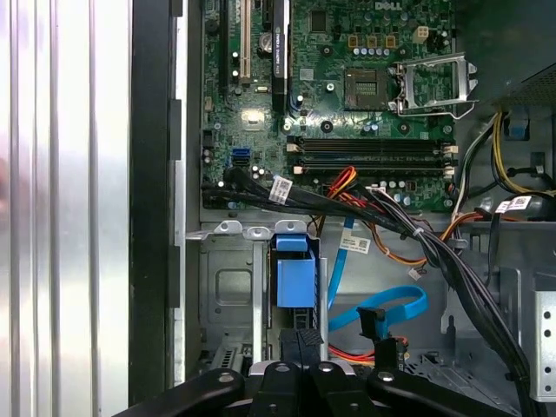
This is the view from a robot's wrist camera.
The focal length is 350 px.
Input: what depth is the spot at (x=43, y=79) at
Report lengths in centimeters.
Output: 34.8 cm
